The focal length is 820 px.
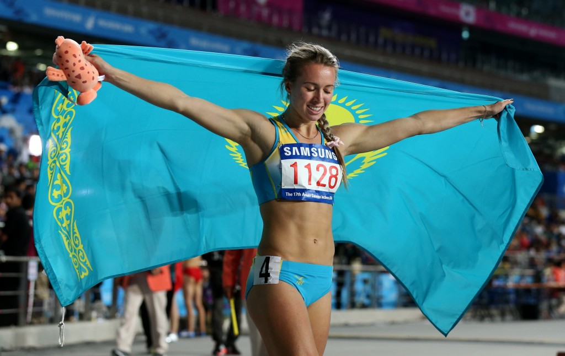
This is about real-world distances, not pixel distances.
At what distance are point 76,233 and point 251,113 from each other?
1891 millimetres

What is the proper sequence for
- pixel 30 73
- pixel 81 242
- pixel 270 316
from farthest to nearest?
pixel 30 73 → pixel 81 242 → pixel 270 316

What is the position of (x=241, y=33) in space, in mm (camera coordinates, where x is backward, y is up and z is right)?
(-29188, 5178, -1450)

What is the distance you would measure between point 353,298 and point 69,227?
12252mm

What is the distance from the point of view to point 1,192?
16031mm

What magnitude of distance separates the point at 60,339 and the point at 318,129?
202 cm

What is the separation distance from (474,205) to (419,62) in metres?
30.1

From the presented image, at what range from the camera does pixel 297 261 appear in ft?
13.6

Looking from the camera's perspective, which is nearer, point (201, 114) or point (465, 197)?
point (201, 114)

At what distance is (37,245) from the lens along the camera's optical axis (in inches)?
210

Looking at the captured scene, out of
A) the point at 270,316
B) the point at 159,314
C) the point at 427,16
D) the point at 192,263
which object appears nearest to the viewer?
the point at 270,316

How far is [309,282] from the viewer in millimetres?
4172

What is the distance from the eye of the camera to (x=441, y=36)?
41.1 metres

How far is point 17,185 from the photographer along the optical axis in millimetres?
12398

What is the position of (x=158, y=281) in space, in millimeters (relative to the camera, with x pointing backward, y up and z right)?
(-9781, -1239, -1484)

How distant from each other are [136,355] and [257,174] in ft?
21.7

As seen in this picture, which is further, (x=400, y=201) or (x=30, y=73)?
(x=30, y=73)

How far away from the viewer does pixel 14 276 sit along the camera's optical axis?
10.6 m

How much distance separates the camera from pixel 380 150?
20.6ft

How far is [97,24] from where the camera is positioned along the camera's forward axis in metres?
24.5

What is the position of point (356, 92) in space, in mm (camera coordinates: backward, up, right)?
(-6168, 648, 556)

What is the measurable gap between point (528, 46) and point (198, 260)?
36044 mm

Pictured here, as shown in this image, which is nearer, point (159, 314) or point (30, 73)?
point (159, 314)
